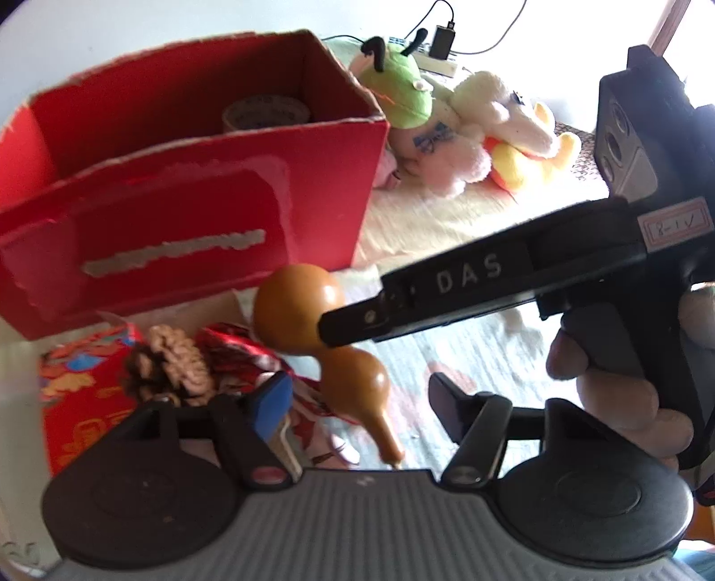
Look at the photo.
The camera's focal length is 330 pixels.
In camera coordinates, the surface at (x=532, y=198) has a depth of 0.350 m.
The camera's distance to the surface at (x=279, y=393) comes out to 0.121 m.
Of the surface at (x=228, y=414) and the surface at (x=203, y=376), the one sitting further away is the surface at (x=203, y=376).
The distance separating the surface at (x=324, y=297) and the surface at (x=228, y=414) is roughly 0.094 m.
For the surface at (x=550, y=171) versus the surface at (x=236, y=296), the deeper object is the surface at (x=550, y=171).
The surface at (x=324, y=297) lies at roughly 0.172 m from the camera.
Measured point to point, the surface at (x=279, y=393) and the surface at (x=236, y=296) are 0.115 m apart.
